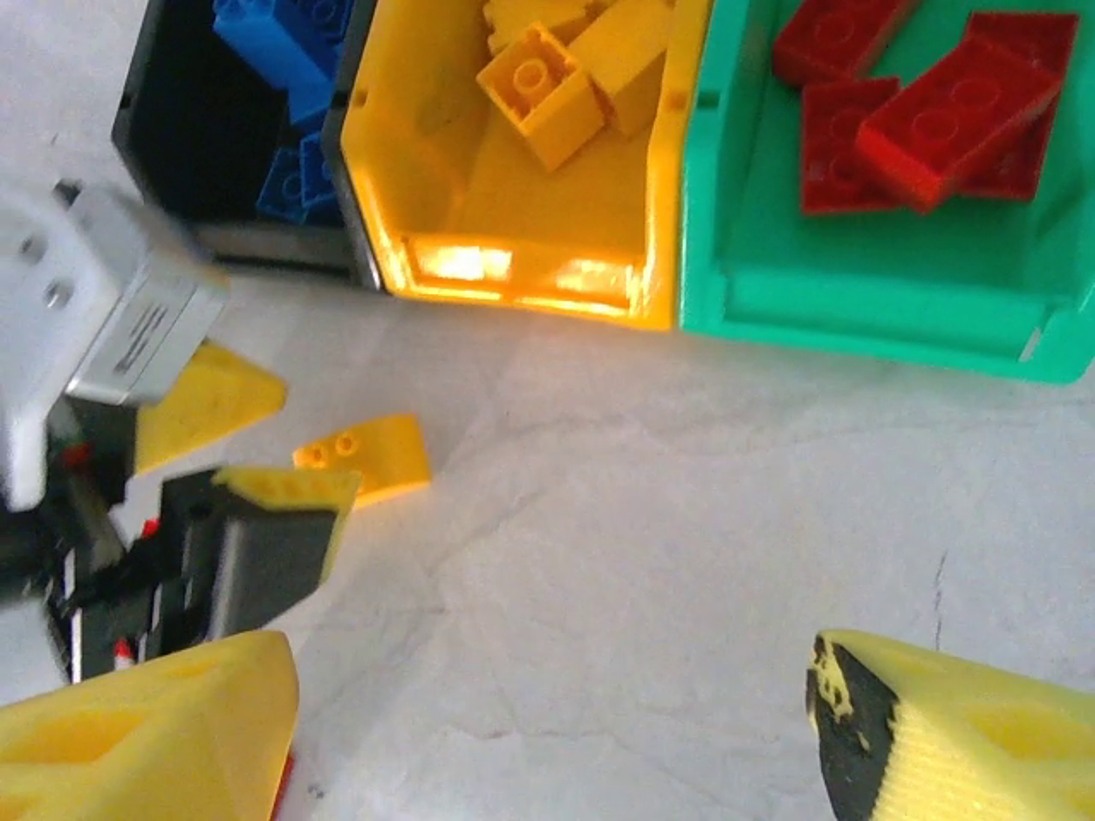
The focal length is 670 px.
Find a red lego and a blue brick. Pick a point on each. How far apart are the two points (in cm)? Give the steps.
Red lego: at (955, 120), depth ≈ 20.4 cm
Blue brick: at (267, 33), depth ≈ 27.6 cm
Gap in the image plane ≈ 24.9 cm
Depth gap = 27.6 - 20.4 = 7.2 cm
Distance = √(gap in the image plane² + depth gap²) = √(24.9² + 7.2²) = 25.9 cm
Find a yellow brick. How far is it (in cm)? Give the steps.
Position in the image: (534, 81)
Opposite edges: (506, 50), (586, 143)
Apparent span = √((586 - 506)² + (143 - 50)²) = 123 px
Real span ≈ 4.8 cm
Distance = focal length × real span / apparent span = 670 × 4.8 / 123 = 26.1 cm
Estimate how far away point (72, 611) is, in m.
0.17
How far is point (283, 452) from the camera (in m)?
0.32
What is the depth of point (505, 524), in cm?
28.1
